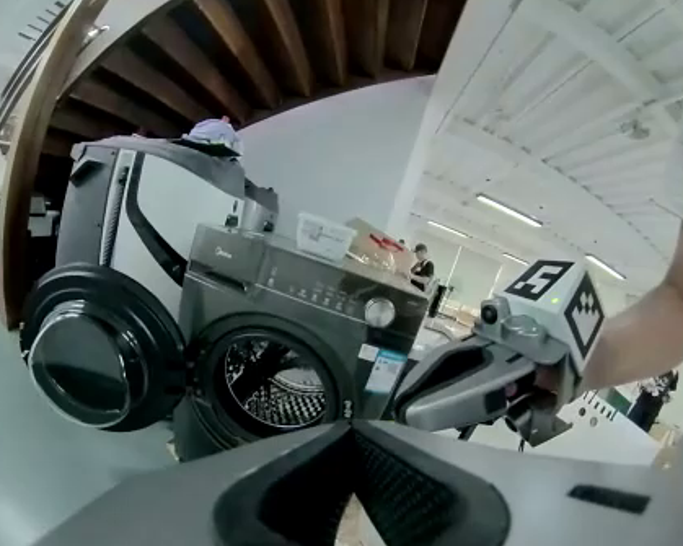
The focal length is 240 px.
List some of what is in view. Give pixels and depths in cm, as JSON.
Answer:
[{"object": "drum", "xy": [277, 382], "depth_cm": 101.9}]

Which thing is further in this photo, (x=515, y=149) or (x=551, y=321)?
(x=515, y=149)

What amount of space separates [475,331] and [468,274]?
5879 mm

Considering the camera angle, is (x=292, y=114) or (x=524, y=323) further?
(x=292, y=114)

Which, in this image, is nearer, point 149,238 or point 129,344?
point 129,344

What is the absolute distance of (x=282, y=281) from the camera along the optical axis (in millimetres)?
542

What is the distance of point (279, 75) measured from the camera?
1566 millimetres

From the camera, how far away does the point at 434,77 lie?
1759mm

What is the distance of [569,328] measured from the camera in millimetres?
141

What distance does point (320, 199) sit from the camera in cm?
199.1

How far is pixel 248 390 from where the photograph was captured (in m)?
0.88

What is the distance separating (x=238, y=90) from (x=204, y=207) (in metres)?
1.47

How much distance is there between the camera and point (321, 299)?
0.54 m

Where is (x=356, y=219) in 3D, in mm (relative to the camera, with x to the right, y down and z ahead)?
(119, -443, 1994)

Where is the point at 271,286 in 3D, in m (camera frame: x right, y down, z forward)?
(-0.160, 0.029, 0.547)

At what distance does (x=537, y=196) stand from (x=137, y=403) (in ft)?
14.91

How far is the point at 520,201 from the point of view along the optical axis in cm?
346.0

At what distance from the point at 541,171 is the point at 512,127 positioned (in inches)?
28.62
